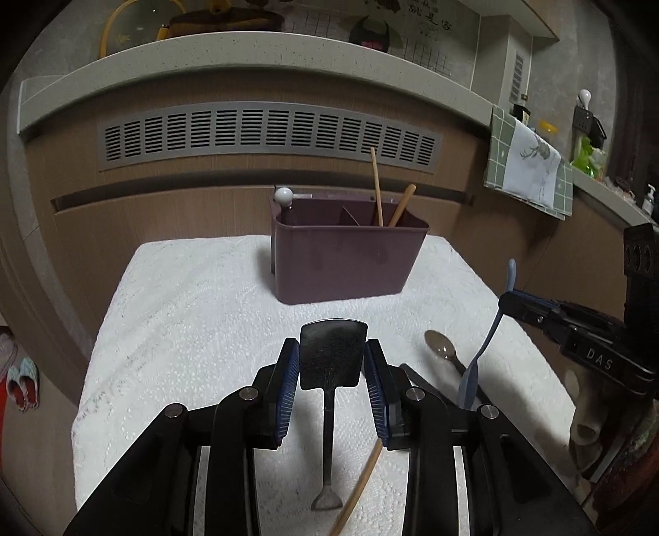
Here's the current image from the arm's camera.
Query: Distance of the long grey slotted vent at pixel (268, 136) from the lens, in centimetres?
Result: Approximately 31.9 centimetres.
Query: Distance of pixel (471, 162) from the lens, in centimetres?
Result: Approximately 43.5 centimetres.
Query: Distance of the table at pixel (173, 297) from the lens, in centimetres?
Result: Approximately 27.1 centimetres.
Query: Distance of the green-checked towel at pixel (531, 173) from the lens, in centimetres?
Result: Approximately 45.4 centimetres.
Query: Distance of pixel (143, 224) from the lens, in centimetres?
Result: Approximately 33.3 centimetres.
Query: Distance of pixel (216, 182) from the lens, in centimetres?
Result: Approximately 34.5 centimetres.
